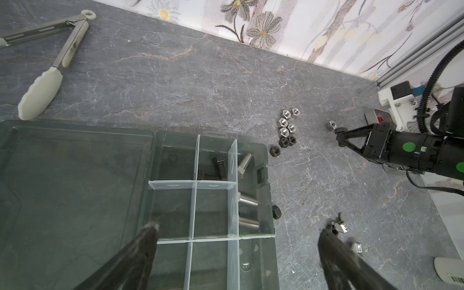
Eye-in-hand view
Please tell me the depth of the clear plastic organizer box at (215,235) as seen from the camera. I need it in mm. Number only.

270

